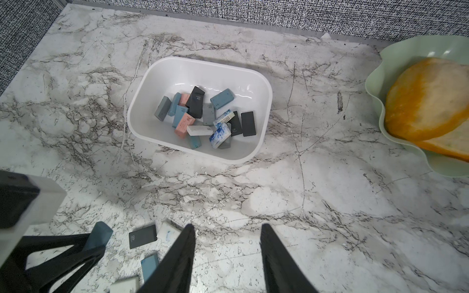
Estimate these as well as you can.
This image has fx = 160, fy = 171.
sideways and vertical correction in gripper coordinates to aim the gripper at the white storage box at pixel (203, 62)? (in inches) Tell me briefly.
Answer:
Go 2.0 inches left and 2.9 inches up.
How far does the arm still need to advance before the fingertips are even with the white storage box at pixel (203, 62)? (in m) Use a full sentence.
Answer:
The forward distance from the fingertips along the approach axis to the white storage box at pixel (203, 62) is 0.281 metres.
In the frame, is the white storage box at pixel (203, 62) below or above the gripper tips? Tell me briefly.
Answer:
The white storage box at pixel (203, 62) appears above the gripper tips in the frame.
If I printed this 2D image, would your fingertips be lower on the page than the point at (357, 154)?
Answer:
Yes.
